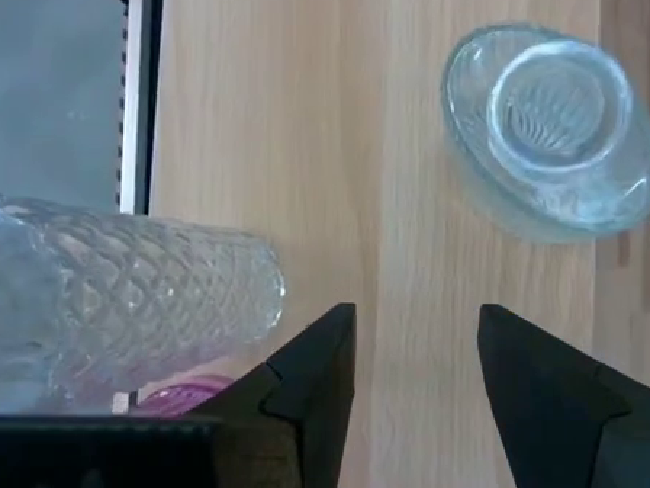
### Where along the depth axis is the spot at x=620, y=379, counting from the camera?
6.4 cm.

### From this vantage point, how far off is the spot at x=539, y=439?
7.3 cm.

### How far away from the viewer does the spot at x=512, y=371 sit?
8.1 cm.

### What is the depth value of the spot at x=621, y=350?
20.5 cm.

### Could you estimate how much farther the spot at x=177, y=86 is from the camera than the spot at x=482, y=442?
4.6 cm.

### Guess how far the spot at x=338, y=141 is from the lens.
20.4 cm.

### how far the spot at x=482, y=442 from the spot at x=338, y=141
13.8 cm.

